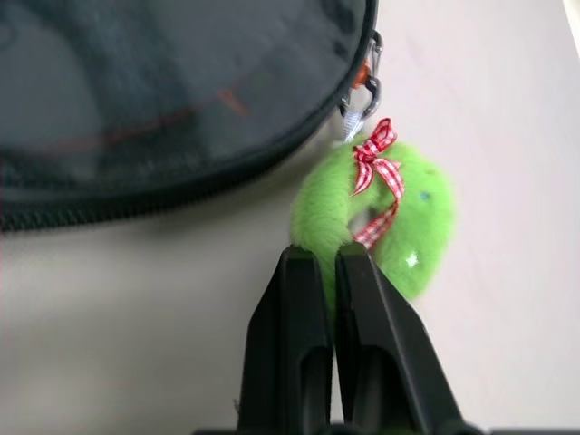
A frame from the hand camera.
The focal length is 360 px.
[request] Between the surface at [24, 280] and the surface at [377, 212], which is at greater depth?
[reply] The surface at [377, 212].
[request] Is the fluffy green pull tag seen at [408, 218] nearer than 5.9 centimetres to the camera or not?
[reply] Nope.
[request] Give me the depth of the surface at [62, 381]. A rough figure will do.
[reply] 9 centimetres.
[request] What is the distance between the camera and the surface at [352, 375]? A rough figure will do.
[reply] 7 centimetres.
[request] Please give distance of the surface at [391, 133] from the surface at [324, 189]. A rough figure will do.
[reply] 4 centimetres.
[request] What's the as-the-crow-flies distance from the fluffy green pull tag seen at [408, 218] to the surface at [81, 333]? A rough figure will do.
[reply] 10 centimetres.
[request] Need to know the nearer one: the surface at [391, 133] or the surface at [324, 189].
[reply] The surface at [324, 189].
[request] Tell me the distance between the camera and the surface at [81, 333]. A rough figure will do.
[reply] 9 centimetres.
